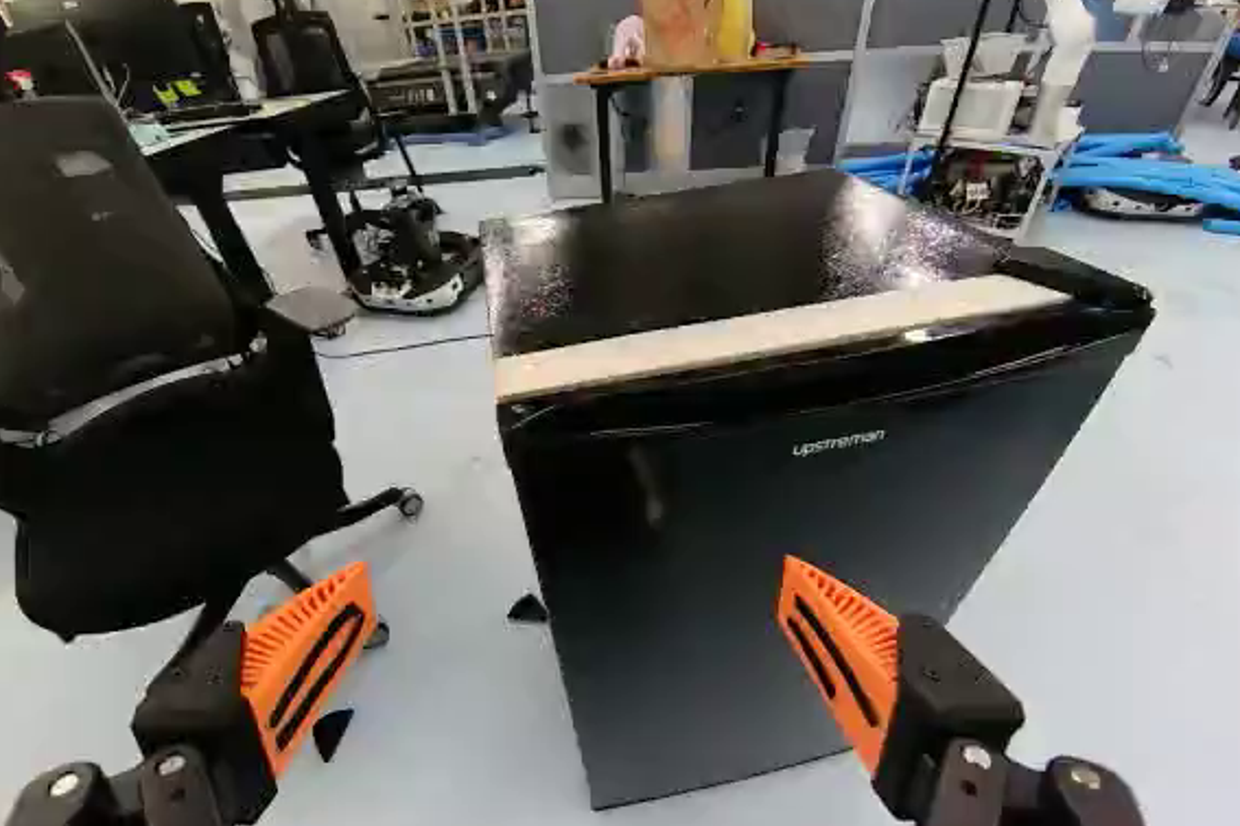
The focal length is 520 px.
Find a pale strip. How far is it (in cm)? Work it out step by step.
Position in the image: (718, 341)
Edges: (496, 380), (1044, 287)
Size in the image = √((1044 - 496)² + (380 - 287)²) = 556 px
Physical size ≈ 40.7 cm
Distance = focal length × physical size / size in the image = 520 × 40.7 / 556 = 38.1 cm
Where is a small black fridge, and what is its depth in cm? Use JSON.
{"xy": [757, 372], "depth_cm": 33.0}
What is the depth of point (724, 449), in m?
0.354
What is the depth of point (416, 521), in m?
1.330
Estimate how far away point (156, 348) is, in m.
0.810
